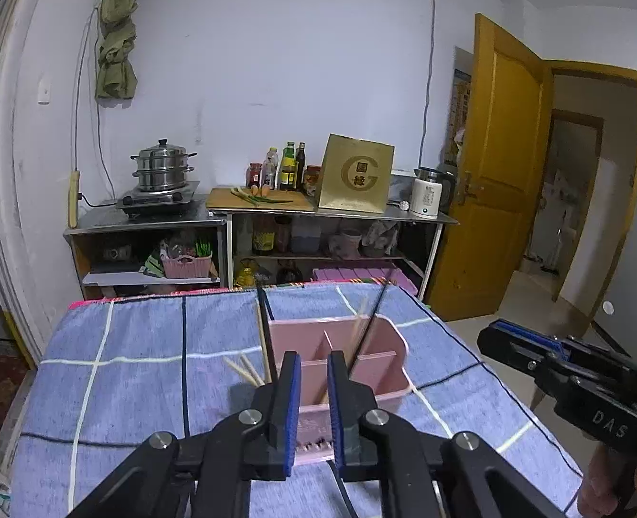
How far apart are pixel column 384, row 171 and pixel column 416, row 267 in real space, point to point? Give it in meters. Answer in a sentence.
Taking depth into account, pixel column 384, row 171 and pixel column 416, row 267 are 0.648 m apart.
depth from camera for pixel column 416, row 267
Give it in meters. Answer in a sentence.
Measured from the camera, pixel column 416, row 267 is 1.612 m away.
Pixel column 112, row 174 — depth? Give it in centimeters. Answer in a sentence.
The distance between the lens and pixel column 112, row 174 is 128.5 cm.
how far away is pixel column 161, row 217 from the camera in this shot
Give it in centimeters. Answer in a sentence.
In this image, the depth of pixel column 161, row 217 is roughly 104.8 cm.
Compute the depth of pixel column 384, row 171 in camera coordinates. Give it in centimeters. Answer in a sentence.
The depth of pixel column 384, row 171 is 120.7 cm.
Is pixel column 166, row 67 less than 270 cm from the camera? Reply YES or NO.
YES
